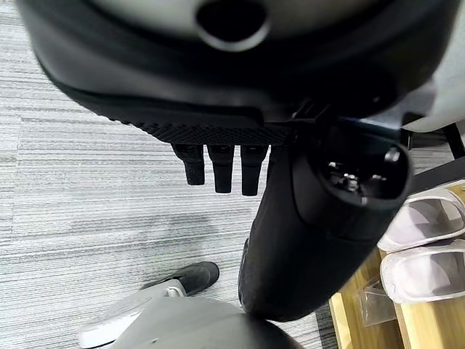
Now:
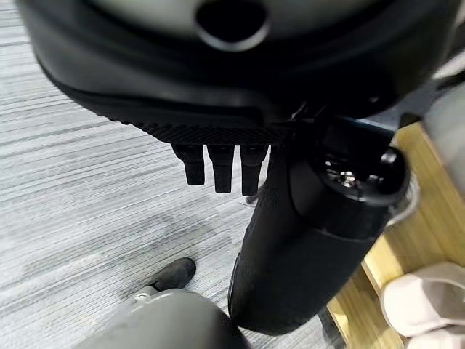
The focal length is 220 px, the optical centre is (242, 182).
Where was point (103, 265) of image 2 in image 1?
[138, 244]
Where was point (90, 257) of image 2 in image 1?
[129, 233]
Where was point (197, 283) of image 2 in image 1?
[215, 291]
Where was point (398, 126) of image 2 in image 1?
on the gripper
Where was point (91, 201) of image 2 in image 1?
[146, 182]
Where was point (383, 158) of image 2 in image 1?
on the gripper
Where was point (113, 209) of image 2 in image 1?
[163, 195]
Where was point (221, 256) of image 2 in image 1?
hidden
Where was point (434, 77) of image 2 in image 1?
on the gripper
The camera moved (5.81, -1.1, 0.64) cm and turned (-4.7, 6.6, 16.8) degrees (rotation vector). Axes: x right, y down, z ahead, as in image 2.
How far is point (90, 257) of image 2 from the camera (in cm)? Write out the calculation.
Match in image 1: (129, 233)
Lens distortion: small
Corrected for the turn = (129, 233) rotated by (4.7, -6.6, -16.8) degrees = (117, 252)
Disparity in x = 117 - 90 = 27 px
Pixels from centre = 117 - 242 = -125 px
Depth = (focal length · move right - pixels from centre · move ahead) / disparity = (220 · 5.81 - (-125) · 0.64) / 27 = (1278.2 - (-80)) / 27 = 1358.2 / 27 = 50.3 cm
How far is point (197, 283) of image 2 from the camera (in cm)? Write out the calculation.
Match in image 1: (215, 291)
Lens distortion: small
Corrected for the turn = (215, 291) rotated by (4.7, -6.6, -16.8) degrees = (220, 277)
Disparity in x = 220 - 197 = 23 px
Pixels from centre = 220 - 242 = -22 px
Depth = (focal length · move right - pixels from centre · move ahead) / disparity = (220 · 5.81 - (-22) · 0.64) / 23 = (1278.2 - (-14.08)) / 23 = 1292.28 / 23 = 56.2 cm
